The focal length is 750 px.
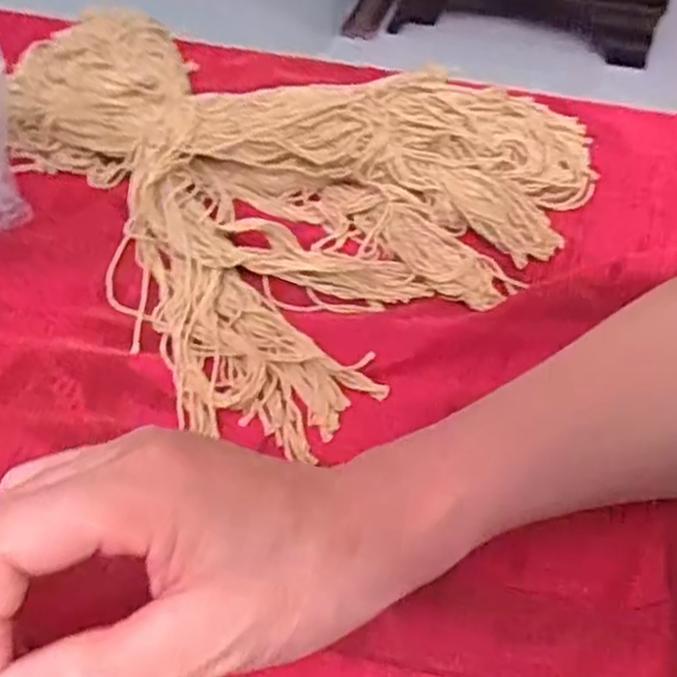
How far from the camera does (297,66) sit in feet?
1.911

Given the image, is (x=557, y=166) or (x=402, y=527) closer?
(x=402, y=527)

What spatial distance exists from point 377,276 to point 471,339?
0.068m

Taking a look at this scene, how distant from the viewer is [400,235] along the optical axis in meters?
0.436

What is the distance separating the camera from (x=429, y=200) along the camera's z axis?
0.446 meters

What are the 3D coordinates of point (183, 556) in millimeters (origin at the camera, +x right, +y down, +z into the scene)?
(-46, 65, 223)

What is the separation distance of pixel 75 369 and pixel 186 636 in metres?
0.210

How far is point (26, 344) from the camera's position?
1.320 feet

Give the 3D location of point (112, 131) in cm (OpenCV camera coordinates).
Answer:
(-14.4, -13.2, 48.0)

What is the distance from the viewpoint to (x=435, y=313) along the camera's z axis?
0.402m

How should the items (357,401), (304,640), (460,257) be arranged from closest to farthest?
(304,640) < (357,401) < (460,257)

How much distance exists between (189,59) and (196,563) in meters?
0.465

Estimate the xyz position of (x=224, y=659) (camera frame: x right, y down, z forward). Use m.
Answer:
(-0.034, 0.095, 0.222)

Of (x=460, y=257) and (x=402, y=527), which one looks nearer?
(x=402, y=527)

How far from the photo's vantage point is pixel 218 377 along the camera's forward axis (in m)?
0.378

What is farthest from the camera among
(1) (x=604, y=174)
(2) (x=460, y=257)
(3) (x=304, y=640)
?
(1) (x=604, y=174)

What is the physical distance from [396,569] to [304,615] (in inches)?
1.42

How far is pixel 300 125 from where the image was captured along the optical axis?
45.9 cm

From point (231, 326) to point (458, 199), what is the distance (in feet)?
0.506

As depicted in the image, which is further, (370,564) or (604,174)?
(604,174)

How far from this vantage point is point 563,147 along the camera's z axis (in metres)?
0.470

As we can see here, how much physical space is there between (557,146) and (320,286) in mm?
178

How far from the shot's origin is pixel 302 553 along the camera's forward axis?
235 mm
